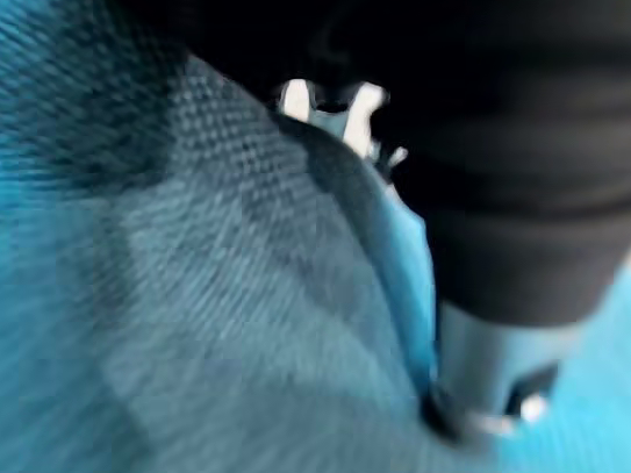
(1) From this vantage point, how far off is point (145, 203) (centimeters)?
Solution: around 9.3 cm
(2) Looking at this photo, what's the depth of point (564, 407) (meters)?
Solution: around 0.099 m
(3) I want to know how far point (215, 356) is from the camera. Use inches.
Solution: around 3.5 in
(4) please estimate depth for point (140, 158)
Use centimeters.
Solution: around 9.1 cm
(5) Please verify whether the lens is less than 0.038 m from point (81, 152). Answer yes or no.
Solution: no
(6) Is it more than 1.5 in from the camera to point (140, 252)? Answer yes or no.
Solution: yes
